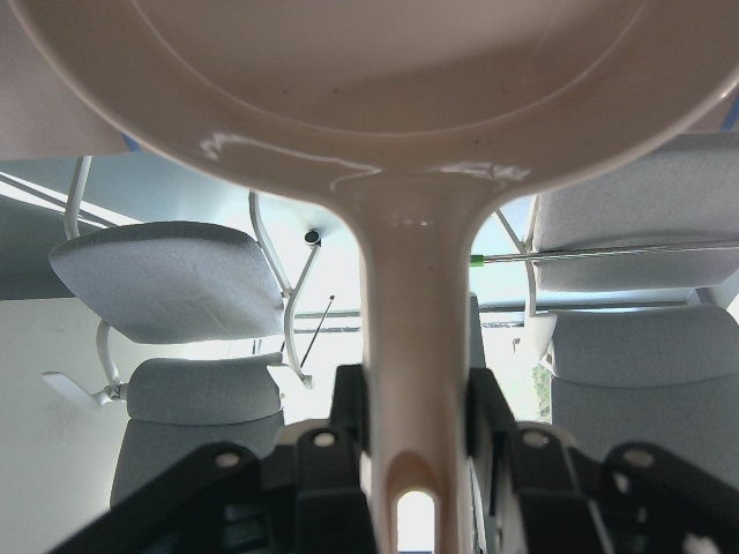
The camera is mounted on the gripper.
Question: Please tell me the depth of the surface at x=174, y=102 as seen from the camera. Answer in a sentence.
Answer: The surface at x=174, y=102 appears at a camera distance of 163 mm.

Question: How far is the surface at x=433, y=281 from where the picture was taken? Answer in a sentence.
Answer: The camera is separated from the surface at x=433, y=281 by 144 mm.

Question: Tell me if the surface at x=400, y=476 is farther away than the surface at x=618, y=463. Write 1 for yes and 0 for no.
Answer: 1

Question: In this picture, how far from the camera is the surface at x=473, y=458? Tell me briefly.
Answer: The camera depth at the surface at x=473, y=458 is 139 mm.

